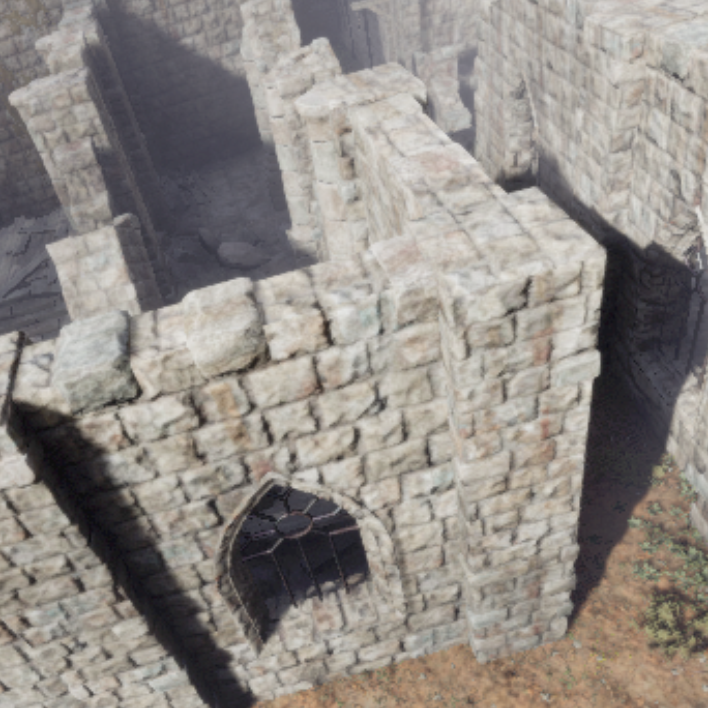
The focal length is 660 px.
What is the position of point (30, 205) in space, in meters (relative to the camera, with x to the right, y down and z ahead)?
(-12.02, -5.41, 23.81)

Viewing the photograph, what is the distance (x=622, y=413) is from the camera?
41.5 feet

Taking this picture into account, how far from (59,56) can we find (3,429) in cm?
1310

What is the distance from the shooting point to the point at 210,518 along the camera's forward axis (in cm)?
673

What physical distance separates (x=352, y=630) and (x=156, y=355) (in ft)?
16.9

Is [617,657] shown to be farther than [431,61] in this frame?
No

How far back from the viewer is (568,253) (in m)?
5.50

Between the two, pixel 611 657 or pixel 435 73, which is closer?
pixel 611 657

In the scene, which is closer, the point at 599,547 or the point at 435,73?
the point at 599,547

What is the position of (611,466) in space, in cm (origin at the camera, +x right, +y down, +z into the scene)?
(437, 198, 1176)

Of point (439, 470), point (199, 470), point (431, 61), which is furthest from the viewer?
point (431, 61)

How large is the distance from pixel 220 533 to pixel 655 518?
24.0ft

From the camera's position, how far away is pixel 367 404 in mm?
6304

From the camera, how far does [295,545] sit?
10897 mm

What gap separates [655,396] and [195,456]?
8665 millimetres

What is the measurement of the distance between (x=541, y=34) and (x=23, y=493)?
12.5m

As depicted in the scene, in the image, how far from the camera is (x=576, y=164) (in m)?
12.1

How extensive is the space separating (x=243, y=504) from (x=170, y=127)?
66.4 feet

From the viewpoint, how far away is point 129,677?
755 centimetres

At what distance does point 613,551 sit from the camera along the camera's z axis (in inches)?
411

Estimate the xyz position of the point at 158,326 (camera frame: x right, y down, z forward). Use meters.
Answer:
(-1.74, -0.23, 5.73)

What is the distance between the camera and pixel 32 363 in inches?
221

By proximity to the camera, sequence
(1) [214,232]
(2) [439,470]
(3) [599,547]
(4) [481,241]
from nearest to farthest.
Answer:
1. (4) [481,241]
2. (2) [439,470]
3. (3) [599,547]
4. (1) [214,232]
